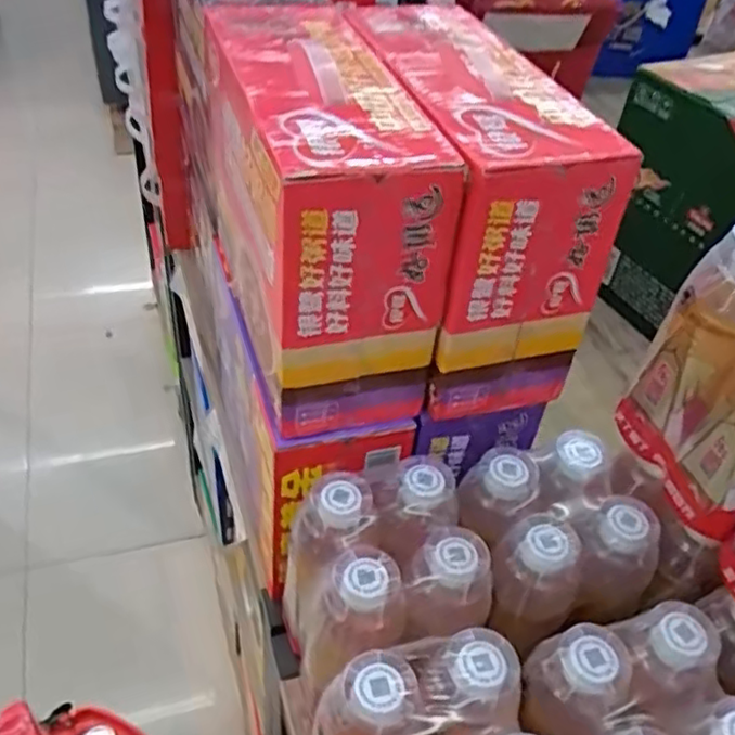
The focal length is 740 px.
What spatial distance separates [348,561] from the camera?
19.05 inches

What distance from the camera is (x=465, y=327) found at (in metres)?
0.50

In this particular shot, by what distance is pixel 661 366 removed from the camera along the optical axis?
53.4 cm

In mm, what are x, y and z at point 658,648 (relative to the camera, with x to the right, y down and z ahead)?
(184, 178, 469)

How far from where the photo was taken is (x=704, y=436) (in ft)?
1.64

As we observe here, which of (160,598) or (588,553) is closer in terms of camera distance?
(588,553)

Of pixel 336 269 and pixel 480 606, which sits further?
pixel 480 606

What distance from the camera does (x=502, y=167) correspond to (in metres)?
0.43

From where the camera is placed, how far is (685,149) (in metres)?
0.90

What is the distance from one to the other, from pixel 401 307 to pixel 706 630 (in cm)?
28.5

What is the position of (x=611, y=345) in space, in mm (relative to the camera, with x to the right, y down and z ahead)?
(330, -30, 1008)

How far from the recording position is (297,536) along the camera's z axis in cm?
55.6

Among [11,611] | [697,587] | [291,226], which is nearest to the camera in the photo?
[291,226]

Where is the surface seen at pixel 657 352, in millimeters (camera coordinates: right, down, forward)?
(208, -10, 535)

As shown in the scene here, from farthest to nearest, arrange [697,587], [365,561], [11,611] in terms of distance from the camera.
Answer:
[11,611] > [697,587] > [365,561]

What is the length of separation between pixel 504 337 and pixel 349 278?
0.13 m

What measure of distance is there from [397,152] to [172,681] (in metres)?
1.69

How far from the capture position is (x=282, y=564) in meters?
0.63

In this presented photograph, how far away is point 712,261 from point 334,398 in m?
0.27

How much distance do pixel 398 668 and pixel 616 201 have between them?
0.32 m

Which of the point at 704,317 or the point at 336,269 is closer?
the point at 336,269

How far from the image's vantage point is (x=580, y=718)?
456 millimetres

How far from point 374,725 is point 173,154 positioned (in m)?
0.86
